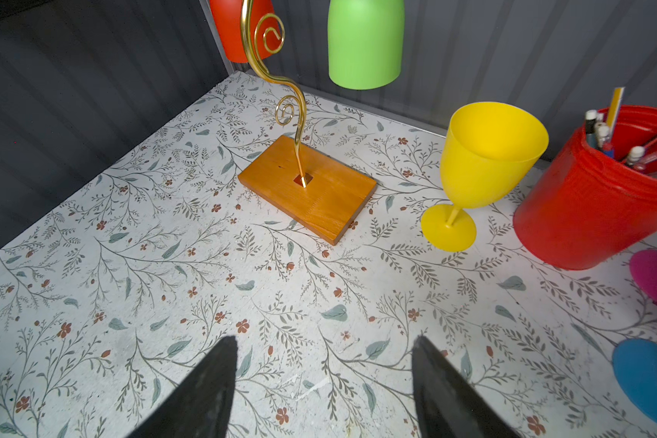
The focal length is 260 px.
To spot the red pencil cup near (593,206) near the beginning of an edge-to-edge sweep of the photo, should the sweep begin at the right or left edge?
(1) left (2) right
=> (2)
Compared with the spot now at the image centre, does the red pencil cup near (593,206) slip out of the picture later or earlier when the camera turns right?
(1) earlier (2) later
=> (2)
